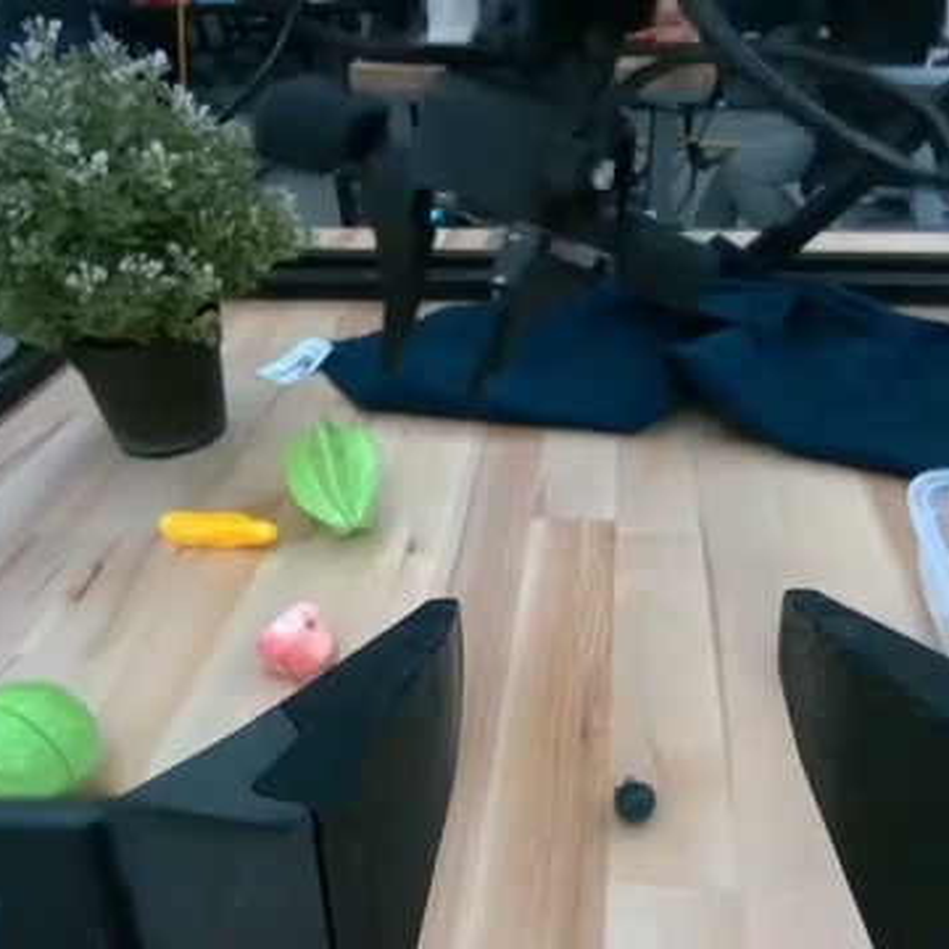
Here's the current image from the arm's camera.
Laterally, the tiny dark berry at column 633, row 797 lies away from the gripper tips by 2.3 centimeters to the right.
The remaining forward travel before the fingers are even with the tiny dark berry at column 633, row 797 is 14.9 centimeters.
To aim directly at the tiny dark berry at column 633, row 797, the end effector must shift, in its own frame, down.
